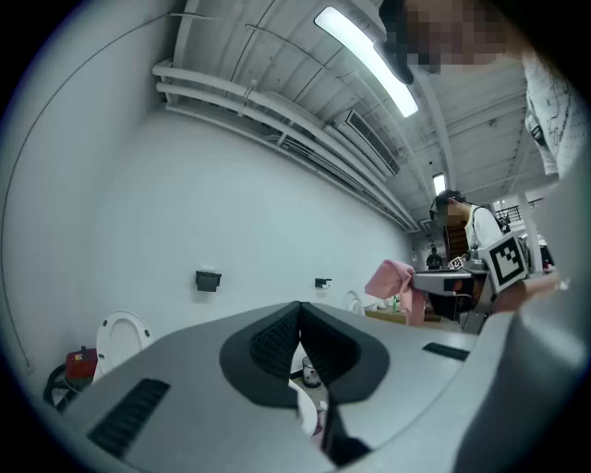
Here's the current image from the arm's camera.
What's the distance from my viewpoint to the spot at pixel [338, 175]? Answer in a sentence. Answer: Along the camera's viewing axis, the spot at pixel [338, 175] is 7.0 feet out.
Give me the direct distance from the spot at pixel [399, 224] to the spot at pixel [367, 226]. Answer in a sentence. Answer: distance from the spot at pixel [399, 224] to the spot at pixel [367, 226] is roughly 7.8 feet
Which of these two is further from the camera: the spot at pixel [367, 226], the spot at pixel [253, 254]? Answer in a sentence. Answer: Depth comparison of the spot at pixel [367, 226] and the spot at pixel [253, 254]: the farther is the spot at pixel [367, 226].
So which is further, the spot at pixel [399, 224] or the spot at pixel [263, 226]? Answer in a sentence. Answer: Of the spot at pixel [399, 224] and the spot at pixel [263, 226], the more remote from the camera is the spot at pixel [399, 224].
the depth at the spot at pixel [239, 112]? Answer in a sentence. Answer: The picture puts the spot at pixel [239, 112] at a depth of 3.4 feet.
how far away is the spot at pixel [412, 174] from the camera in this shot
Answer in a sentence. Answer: The z-distance from the camera to the spot at pixel [412, 174] is 7.1 feet.
